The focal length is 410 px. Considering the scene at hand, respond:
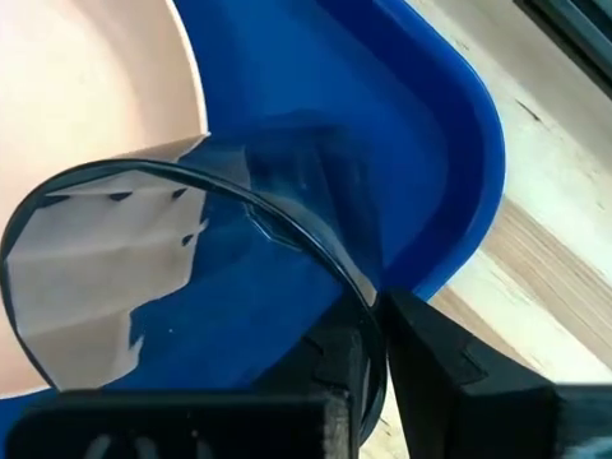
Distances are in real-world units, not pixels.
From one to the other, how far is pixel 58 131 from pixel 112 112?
0.100ft

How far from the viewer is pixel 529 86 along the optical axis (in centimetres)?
18.5

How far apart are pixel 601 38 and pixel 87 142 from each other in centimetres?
24.1

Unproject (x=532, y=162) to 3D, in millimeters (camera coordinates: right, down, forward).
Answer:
(110, -32, 191)

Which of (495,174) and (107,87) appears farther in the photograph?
(107,87)

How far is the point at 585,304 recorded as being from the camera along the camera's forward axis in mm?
202

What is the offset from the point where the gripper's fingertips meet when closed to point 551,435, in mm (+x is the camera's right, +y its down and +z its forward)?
(3, 0, -72)

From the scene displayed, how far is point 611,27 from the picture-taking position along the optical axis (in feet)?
0.544

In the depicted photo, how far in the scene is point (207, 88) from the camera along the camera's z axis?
20.0 centimetres

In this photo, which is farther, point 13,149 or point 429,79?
point 13,149

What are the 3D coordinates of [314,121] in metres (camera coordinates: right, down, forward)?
(0.004, -0.051, 0.198)

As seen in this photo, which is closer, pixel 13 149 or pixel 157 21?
pixel 157 21

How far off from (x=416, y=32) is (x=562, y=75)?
0.244 feet

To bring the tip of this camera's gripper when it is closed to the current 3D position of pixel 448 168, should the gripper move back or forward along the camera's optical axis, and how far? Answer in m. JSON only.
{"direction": "forward", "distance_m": 0.087}

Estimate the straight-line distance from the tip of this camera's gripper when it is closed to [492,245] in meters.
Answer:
0.120

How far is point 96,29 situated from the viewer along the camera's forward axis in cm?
19.8

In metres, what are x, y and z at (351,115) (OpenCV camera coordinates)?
(0.022, -0.054, 0.195)

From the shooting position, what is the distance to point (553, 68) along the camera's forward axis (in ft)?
0.596

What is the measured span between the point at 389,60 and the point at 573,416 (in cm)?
18.1

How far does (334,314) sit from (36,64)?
0.668 feet

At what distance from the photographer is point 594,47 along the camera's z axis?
0.171m

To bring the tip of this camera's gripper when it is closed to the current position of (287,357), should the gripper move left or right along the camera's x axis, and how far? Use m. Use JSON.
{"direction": "left", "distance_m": 0.023}

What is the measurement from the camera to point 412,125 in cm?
19.3

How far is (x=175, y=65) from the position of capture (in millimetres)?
191

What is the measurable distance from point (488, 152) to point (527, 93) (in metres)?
0.037
